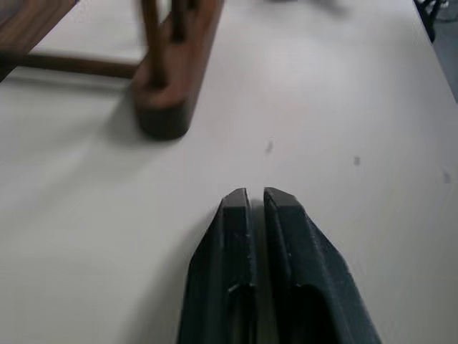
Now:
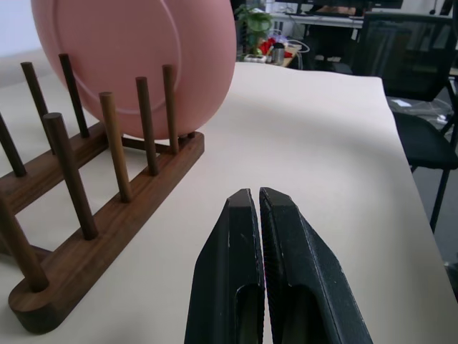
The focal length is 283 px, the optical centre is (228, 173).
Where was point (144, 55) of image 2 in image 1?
out of view
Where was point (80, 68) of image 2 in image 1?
out of view
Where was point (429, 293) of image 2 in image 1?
[426, 88]
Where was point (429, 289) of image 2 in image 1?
[426, 85]
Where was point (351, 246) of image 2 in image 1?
[347, 52]
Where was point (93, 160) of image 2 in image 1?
out of view
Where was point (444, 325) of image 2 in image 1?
[439, 110]
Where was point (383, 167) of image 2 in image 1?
out of view
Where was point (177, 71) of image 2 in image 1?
out of view
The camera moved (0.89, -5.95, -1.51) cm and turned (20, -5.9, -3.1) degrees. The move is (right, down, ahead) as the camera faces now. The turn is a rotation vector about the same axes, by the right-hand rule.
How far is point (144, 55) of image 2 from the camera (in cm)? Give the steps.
Match in image 1: out of view, so can't triangulate
Depth by eye: about 22.8 cm
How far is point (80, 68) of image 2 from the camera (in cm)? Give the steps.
Match in image 1: out of view, so can't triangulate
Depth by eye: about 25.4 cm
